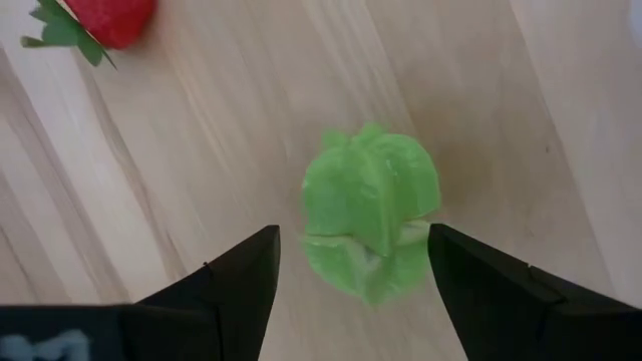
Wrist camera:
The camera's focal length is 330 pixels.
whats the distance gripper tips -> the ridged light-green toy fruit at (x=371, y=182)
In centimetres, please.
Answer: 2.1 cm.
do i go right to grab the strawberry at (x=107, y=26)?
Answer: No.
In the wrist camera, up or down from the end effector centerline, how far is the strawberry at (x=107, y=26)? In centimetres, please.
Answer: Up 7.0 cm.
